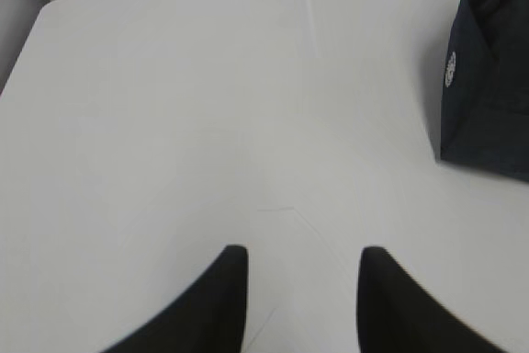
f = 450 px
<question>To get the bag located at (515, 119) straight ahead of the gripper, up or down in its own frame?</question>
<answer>Down.</answer>
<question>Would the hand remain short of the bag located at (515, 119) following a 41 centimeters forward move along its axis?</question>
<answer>No.</answer>
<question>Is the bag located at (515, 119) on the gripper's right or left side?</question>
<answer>Right.</answer>
